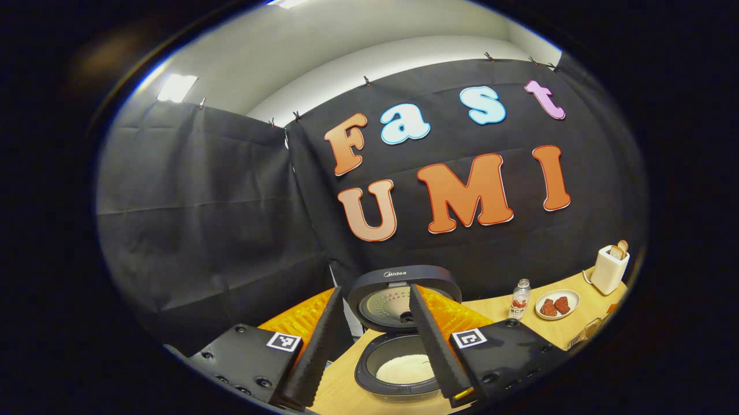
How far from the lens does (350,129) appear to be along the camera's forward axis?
931mm

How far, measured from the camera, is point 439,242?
737mm

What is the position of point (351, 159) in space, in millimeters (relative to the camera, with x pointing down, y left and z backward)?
(-289, 101, -931)

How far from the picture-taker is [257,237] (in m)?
0.718

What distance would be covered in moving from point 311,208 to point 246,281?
0.654 m

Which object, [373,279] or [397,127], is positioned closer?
[373,279]

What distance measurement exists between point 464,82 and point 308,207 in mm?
1204

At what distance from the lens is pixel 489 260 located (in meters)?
0.649

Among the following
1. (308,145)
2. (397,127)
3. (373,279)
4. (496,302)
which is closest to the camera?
(373,279)

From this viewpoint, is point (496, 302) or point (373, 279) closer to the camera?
point (373, 279)

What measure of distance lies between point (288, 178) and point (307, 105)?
0.748m

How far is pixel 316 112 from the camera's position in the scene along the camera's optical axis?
106.0cm

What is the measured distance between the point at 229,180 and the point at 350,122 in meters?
0.719

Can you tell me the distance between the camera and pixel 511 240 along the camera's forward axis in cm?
60.2

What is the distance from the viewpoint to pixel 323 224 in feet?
3.616

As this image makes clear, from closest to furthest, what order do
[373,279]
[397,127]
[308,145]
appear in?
[373,279] < [397,127] < [308,145]

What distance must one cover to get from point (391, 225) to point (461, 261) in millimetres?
374

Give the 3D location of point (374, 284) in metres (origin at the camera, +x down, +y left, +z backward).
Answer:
(0.143, -0.006, -0.282)

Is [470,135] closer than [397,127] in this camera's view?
Yes

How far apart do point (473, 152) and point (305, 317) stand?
78.4 centimetres

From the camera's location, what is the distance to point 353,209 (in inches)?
37.57

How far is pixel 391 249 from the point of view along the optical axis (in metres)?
0.858

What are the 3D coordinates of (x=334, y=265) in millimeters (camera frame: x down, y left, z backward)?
(418, 237, -1123)
